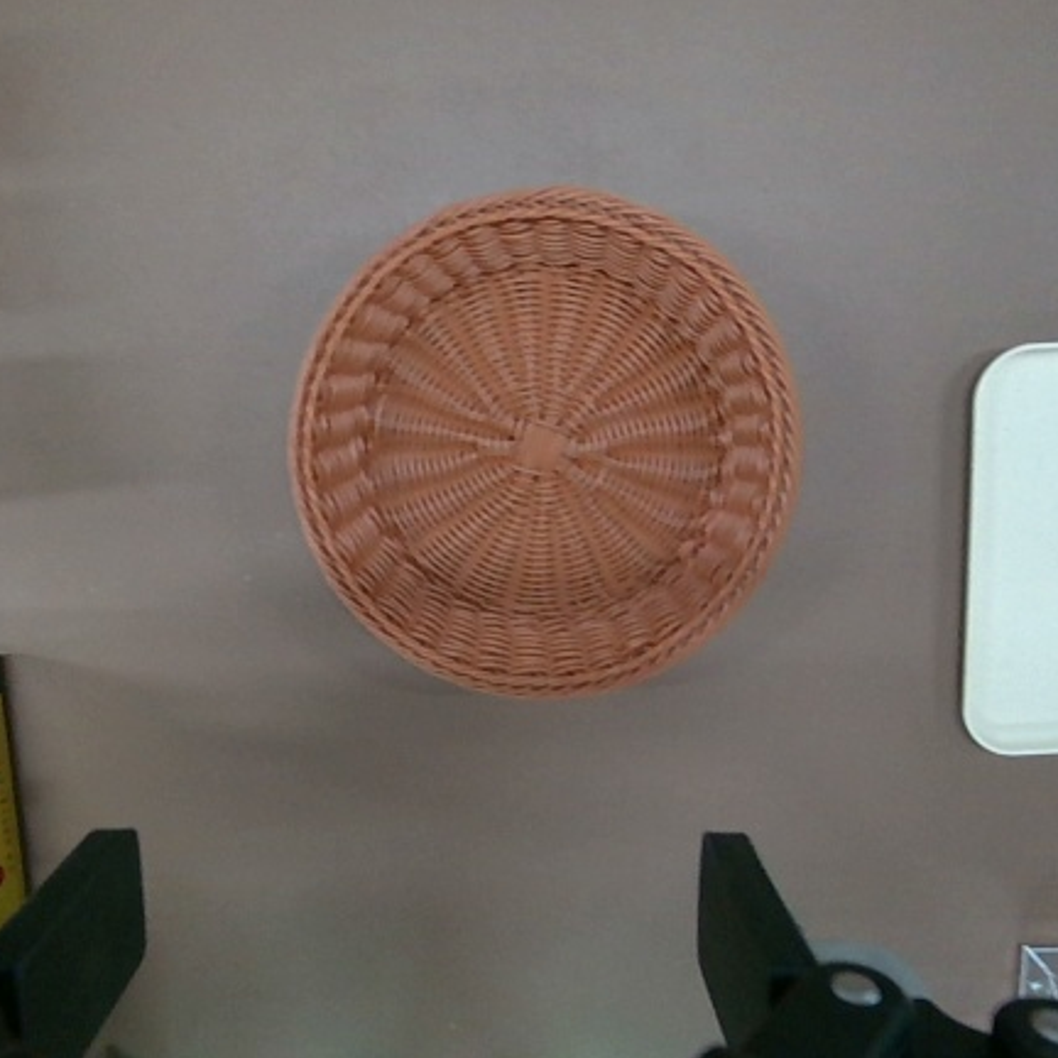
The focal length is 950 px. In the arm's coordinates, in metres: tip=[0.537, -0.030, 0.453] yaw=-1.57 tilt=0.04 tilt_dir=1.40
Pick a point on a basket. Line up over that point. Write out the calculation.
Basket: at (547, 444)
Where the gripper would land: (504, 514)
Offset right in the image ~ 0.027 m
Offset up in the image ~ 0.043 m
Image right, in the arm's axes = (cos(yaw), sin(yaw)) = (cos(-1.57), sin(-1.57)) = (0.001, -1.000)
Image up, in the arm's axes = (-sin(yaw), cos(yaw)) = (1.000, 0.001)
Move = offset right * image right + offset up * image up = 0.027 * (0.001, -1.000) + 0.043 * (1.000, 0.001) = (0.043, -0.027) m
New position = tip + move = (0.537, -0.030) + (0.043, -0.027) = (0.580, -0.057) m
Distance to move = sqrt(0.043**2 + (-0.027)**2) = 0.051 m
Lined up already (within 0.02 m)? 0.051 >= 0.02, so no
